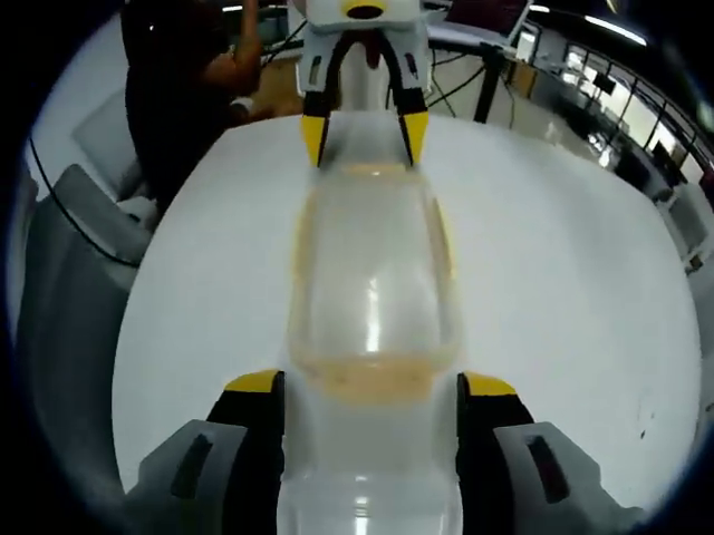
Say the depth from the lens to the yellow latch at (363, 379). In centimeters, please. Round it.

13 centimeters

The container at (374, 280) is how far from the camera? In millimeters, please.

164 millimeters

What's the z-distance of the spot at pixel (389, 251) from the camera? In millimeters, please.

176 millimeters

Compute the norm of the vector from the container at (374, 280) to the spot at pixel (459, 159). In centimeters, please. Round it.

19 centimeters

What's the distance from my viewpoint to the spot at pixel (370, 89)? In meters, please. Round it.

1.50 meters

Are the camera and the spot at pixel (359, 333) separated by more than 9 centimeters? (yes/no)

yes

